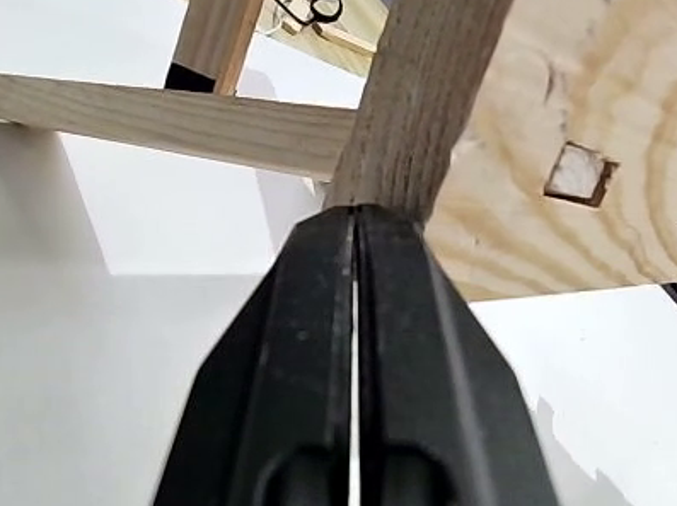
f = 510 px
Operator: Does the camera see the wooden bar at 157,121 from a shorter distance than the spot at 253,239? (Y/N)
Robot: Y.
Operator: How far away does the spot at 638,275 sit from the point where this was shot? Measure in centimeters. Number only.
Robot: 15.7
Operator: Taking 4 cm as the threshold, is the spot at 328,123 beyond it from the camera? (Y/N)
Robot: Y.
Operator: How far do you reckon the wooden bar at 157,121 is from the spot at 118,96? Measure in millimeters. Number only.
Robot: 22
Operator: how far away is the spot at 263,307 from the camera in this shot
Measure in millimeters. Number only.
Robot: 69
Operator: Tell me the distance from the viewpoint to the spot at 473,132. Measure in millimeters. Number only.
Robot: 88
